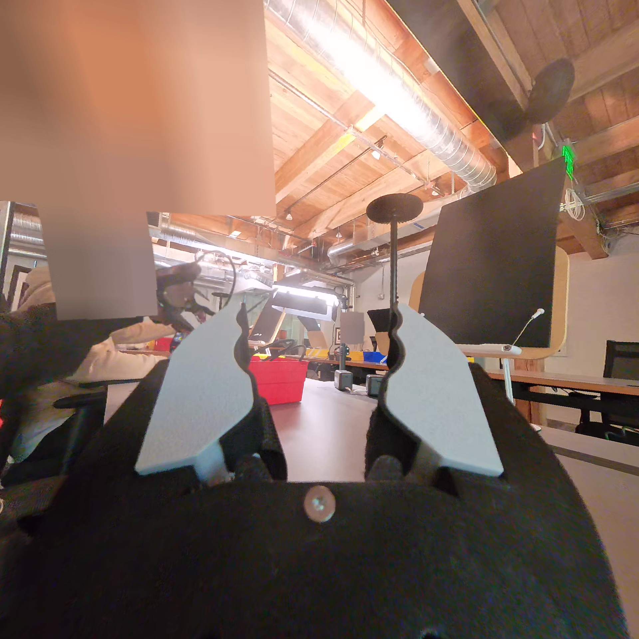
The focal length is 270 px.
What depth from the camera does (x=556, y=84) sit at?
2.097 m

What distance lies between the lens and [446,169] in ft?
10.739

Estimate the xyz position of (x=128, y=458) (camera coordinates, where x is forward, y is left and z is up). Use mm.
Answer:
(61, 43, -31)

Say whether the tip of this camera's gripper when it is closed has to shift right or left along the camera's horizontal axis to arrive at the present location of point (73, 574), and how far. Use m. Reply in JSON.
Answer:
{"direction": "left", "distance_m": 0.040}

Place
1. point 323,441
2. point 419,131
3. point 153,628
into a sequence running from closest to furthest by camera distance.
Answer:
point 153,628
point 323,441
point 419,131

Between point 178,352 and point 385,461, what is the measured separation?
73 millimetres

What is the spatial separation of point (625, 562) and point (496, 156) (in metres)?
3.889

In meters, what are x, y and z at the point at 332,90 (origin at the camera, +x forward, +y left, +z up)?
(2.720, -0.137, 2.322)

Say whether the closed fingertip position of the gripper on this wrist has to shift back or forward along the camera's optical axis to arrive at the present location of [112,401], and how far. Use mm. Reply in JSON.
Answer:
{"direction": "forward", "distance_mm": 458}

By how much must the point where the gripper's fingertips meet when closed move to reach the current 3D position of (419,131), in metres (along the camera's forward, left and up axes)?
(2.040, -0.813, 1.526)

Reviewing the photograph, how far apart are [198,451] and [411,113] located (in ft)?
8.657

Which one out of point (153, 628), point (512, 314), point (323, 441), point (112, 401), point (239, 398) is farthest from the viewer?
point (112, 401)

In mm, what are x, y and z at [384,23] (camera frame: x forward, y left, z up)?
(2089, -507, 2306)

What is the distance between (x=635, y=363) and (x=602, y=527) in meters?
2.319

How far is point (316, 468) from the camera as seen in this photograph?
32.2 cm

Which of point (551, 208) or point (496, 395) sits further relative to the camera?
point (551, 208)

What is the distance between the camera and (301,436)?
430 mm

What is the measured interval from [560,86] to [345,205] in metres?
2.929

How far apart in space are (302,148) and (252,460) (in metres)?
4.090

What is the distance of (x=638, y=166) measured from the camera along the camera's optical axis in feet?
11.741

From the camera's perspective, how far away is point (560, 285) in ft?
1.619

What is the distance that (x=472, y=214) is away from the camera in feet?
2.323

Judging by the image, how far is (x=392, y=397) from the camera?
76 millimetres

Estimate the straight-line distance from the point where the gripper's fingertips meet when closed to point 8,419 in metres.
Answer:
1.207

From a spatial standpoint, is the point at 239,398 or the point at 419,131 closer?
the point at 239,398

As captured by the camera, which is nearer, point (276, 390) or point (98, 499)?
point (98, 499)

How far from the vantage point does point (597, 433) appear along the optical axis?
1326 millimetres
